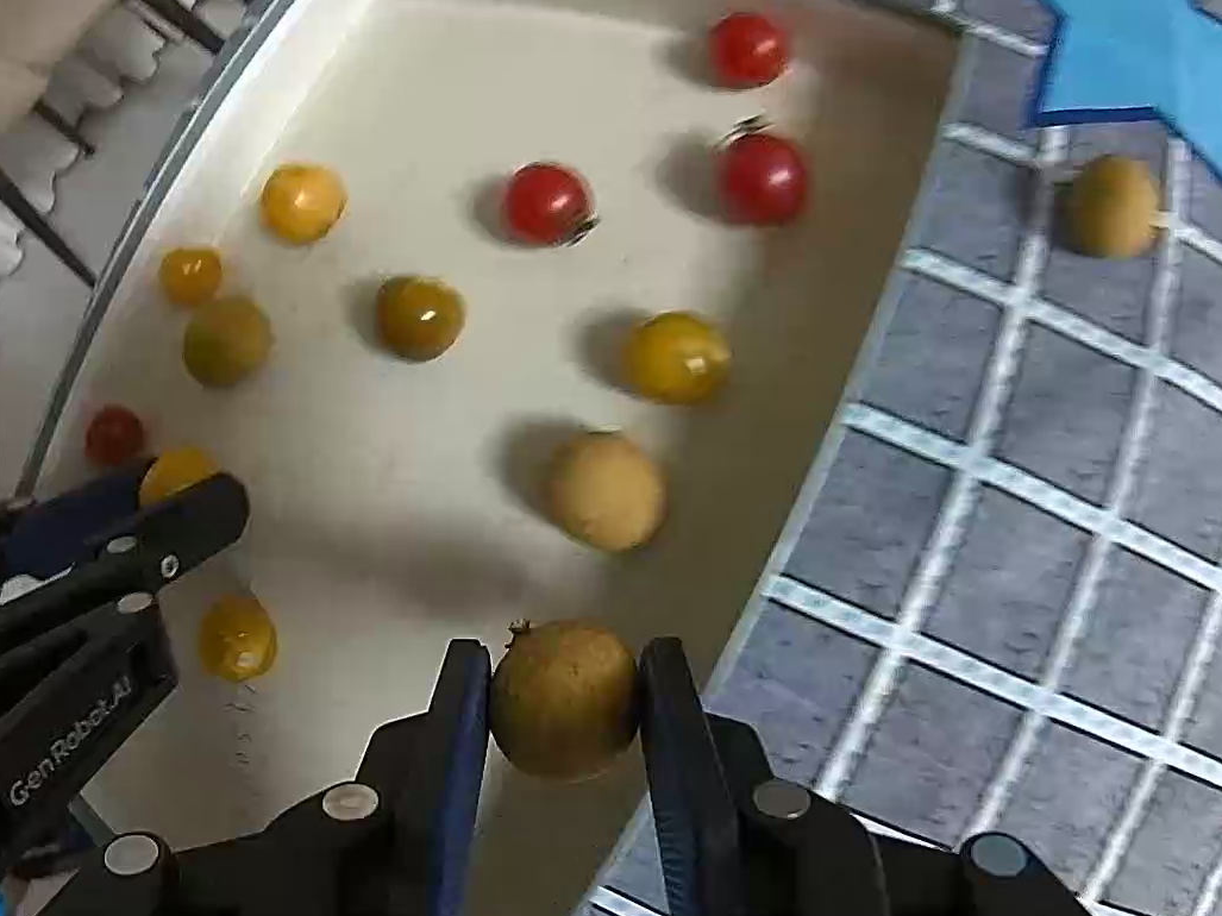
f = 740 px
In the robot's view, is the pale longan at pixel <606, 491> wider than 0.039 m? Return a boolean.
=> False
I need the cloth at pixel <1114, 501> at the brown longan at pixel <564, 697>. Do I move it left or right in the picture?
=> Left
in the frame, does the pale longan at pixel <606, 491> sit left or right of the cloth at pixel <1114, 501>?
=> Left
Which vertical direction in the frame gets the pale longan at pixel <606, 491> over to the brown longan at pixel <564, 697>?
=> Down
